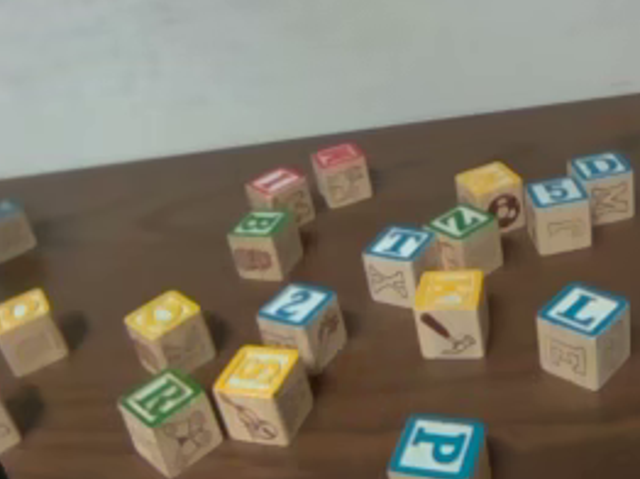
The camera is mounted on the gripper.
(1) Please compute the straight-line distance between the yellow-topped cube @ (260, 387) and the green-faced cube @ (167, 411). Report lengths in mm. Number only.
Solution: 39
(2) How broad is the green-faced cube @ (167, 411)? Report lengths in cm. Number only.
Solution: 3.8
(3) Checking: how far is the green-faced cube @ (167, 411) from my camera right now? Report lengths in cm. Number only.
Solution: 32.9
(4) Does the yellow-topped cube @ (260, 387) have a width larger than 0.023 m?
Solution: Yes.
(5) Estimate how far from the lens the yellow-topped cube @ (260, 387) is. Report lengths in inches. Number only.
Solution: 13.1
